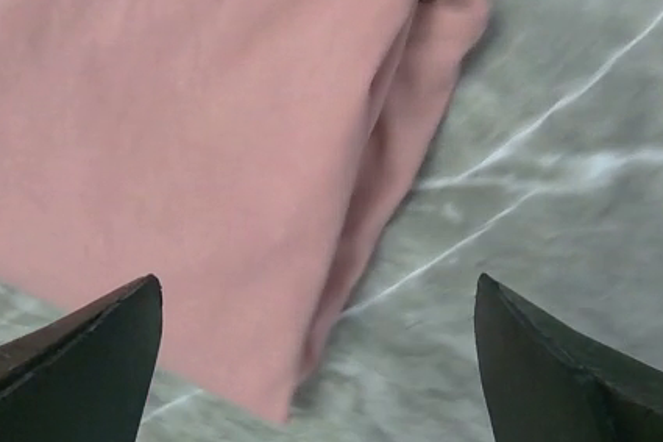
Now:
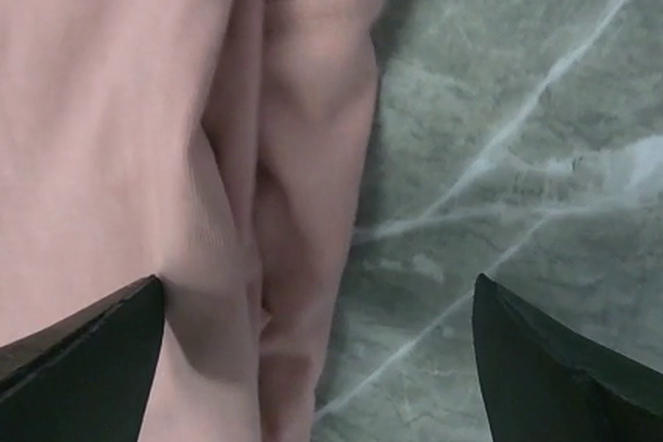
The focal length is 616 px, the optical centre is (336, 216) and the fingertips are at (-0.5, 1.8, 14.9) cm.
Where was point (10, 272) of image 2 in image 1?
[158, 154]
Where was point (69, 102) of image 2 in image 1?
[254, 48]
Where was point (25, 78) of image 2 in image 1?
[226, 25]
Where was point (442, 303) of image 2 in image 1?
[454, 240]
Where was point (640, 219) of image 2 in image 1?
[586, 201]
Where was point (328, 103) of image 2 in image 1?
[427, 90]
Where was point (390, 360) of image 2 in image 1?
[407, 277]
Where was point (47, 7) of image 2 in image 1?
out of view
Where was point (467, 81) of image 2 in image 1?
[506, 100]
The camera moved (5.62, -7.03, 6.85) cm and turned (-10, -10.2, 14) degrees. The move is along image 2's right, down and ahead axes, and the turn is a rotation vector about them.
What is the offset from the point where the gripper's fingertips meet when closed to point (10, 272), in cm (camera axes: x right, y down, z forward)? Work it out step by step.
In image 1: (158, 154)
Lens distortion: small
With the camera's turn undone = (158, 154) rotated by (10, 10.2, -14) degrees = (246, 80)
Disparity in x = 246 - 10 = 236 px
Pixels from centre = 246 - 336 = -90 px
Depth = (focal length * move right - pixels from centre * move ahead) / disparity = (616 * 5.62 - (-90) * 6.85) / 236 = (3461.92 - (-616.5)) / 236 = 4078.42 / 236 = 17.3 cm
Right of the camera = (x - centre x) * depth / focal length = (10 - 336) * 17.3 / 616 = -9.2 cm
Down from the camera = (y - centre y) * depth / focal length = (272 - 216) * 17.3 / 616 = 1.6 cm
From the fingertips = (right, down, depth) - fingertips = (-9.2, 1.6, 17.3) - (-0.5, 1.8, 14.9) = (-8.7, -0.2, 2.4) cm
Would the fingertips close on that exact spot? no
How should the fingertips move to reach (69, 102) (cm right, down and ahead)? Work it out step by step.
In image 1: (254, 48)
Lens distortion: small
With the camera's turn undone = (254, 48) rotated by (10, 10.2, -14) degrees = (308, -57)
Disparity in x = 308 - 69 = 239 px
Pixels from centre = 308 - 336 = -28 px
Depth = (focal length * move right - pixels from centre * move ahead) / disparity = (616 * 5.62 - (-28) * 6.85) / 239 = (3461.92 - (-191.8)) / 239 = 3653.72 / 239 = 15.3 cm
Right of the camera = (x - centre x) * depth / focal length = (69 - 336) * 15.3 / 616 = -6.6 cm
Down from the camera = (y - centre y) * depth / focal length = (102 - 216) * 15.3 / 616 = -2.8 cm
From the fingertips = (right, down, depth) - fingertips = (-6.6, -2.8, 15.3) - (-0.5, 1.8, 14.9) = (-6.1, -4.6, 0.4) cm
Would the fingertips close on that exact spot? no
